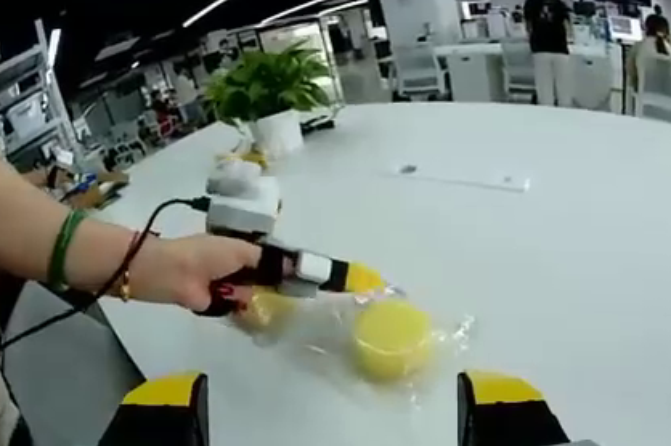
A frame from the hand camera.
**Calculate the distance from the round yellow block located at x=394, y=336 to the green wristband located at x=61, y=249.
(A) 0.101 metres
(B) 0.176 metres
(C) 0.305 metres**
C

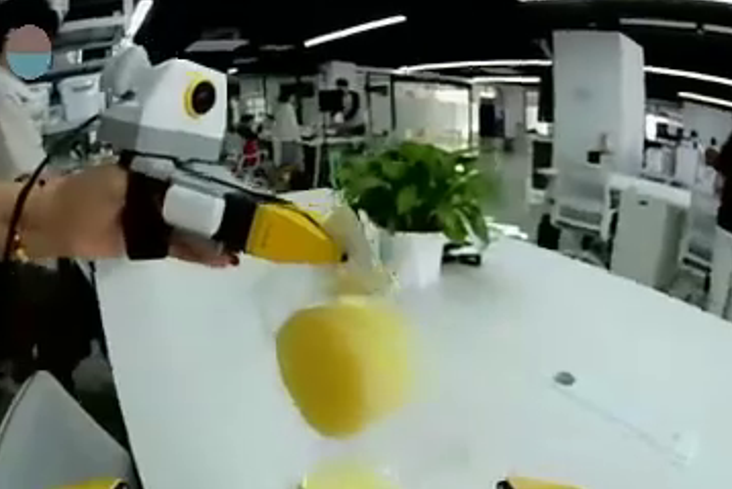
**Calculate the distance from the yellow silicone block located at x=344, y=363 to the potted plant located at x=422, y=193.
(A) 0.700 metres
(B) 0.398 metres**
A

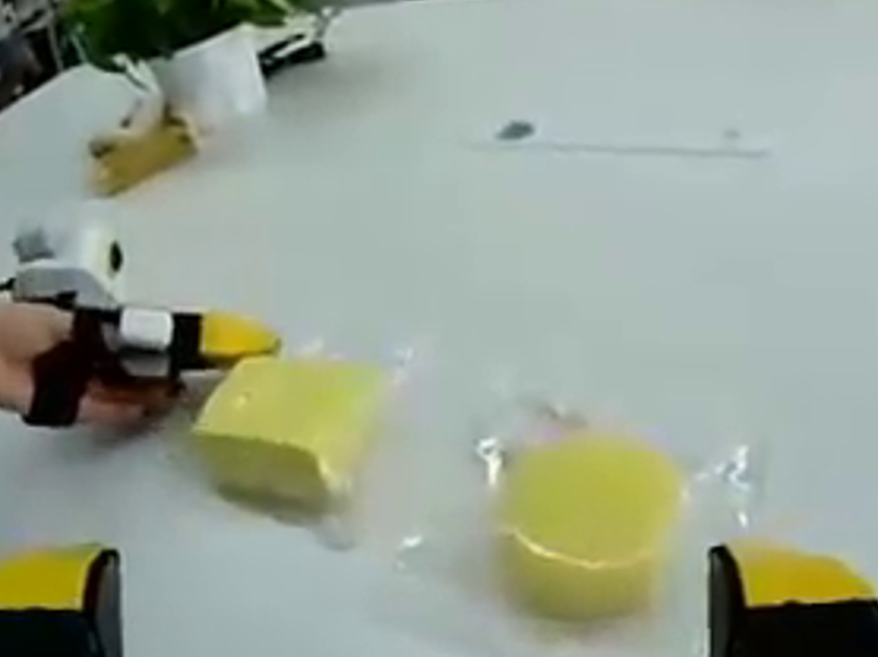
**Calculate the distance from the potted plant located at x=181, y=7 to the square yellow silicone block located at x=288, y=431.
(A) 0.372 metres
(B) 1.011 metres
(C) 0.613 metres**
C

